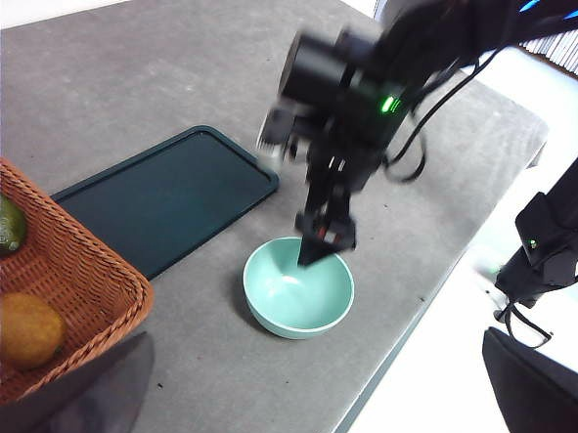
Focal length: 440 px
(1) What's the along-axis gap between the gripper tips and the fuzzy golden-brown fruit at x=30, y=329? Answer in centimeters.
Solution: 22.1 cm.
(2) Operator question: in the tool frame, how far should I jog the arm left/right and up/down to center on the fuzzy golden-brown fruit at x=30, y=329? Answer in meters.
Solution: Left by 0.246 m, down by 0.137 m.
